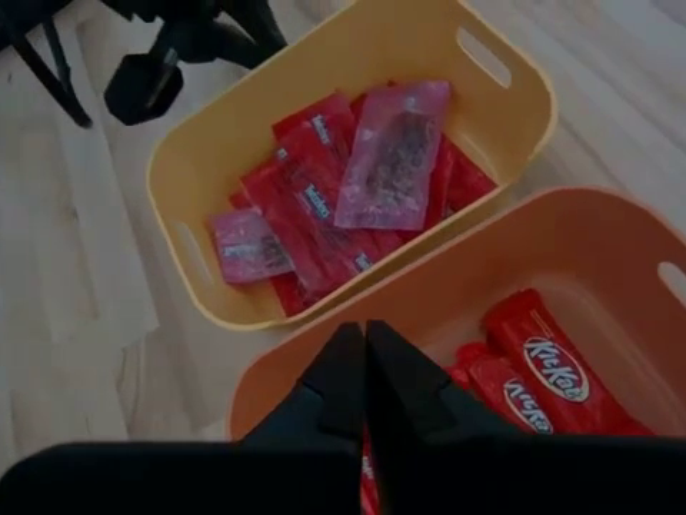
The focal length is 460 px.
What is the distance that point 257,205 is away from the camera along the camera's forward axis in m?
0.303

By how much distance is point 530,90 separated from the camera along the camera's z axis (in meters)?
0.240

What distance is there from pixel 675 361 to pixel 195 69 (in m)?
0.399

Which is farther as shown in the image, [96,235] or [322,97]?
[96,235]

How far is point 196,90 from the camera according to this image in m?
0.392

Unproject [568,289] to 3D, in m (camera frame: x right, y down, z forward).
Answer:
(0.122, 0.018, 0.261)

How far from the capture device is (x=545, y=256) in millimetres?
250

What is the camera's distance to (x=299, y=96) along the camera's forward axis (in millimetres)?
304

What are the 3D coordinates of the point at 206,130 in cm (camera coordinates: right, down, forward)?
(-8.8, -8.1, 29.1)

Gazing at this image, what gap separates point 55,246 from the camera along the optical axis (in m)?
0.375

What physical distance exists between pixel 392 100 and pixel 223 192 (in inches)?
5.06

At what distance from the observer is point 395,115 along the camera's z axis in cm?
29.7

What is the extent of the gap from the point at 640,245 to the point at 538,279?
0.204 feet

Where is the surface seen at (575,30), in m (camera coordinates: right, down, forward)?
(0.155, -0.152, 0.322)

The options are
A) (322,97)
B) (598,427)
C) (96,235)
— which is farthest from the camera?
(96,235)

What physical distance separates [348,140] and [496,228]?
127mm

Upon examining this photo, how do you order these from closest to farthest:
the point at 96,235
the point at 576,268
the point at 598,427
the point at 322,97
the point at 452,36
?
1. the point at 598,427
2. the point at 576,268
3. the point at 452,36
4. the point at 322,97
5. the point at 96,235

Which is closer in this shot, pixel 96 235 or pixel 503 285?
pixel 503 285

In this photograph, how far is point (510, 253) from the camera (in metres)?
0.239

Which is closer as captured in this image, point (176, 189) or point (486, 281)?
point (486, 281)

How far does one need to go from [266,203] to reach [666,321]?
0.223 metres

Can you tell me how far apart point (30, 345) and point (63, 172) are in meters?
0.158

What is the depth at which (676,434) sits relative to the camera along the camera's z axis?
23.0 centimetres
